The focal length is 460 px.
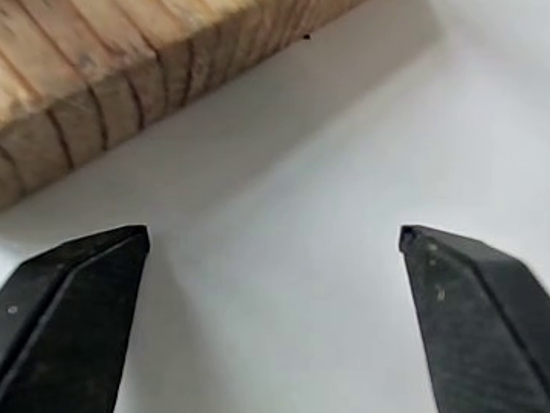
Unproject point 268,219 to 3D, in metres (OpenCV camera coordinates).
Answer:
(-0.002, 0.003, 0.109)

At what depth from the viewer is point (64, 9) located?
86 millimetres

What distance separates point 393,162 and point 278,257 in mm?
43

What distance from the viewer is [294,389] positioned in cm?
9.5

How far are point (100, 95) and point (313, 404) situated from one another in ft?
0.24

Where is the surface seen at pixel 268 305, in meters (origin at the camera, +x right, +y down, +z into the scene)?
(-0.001, 0.022, 0.101)

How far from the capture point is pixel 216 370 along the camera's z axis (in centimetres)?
9.4

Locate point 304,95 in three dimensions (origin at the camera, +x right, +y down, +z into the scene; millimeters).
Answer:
(8, -30, 125)

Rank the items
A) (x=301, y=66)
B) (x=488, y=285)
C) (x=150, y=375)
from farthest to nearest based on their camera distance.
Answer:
1. (x=301, y=66)
2. (x=150, y=375)
3. (x=488, y=285)

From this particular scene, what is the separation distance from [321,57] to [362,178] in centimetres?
3.8

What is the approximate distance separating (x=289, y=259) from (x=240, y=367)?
0.03 meters

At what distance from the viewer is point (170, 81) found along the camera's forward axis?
10.0 cm

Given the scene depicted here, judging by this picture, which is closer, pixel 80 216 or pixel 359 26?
pixel 80 216

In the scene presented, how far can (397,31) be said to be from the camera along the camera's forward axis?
5.64 inches

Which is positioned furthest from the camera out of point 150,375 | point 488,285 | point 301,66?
point 301,66

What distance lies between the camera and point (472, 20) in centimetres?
15.4

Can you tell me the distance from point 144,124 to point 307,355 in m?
0.06

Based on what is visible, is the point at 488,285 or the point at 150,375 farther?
the point at 150,375

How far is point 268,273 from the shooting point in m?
0.10

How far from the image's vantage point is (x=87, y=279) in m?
0.07

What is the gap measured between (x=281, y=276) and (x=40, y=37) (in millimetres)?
65

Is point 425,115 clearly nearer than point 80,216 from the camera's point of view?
No

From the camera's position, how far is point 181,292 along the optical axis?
98mm
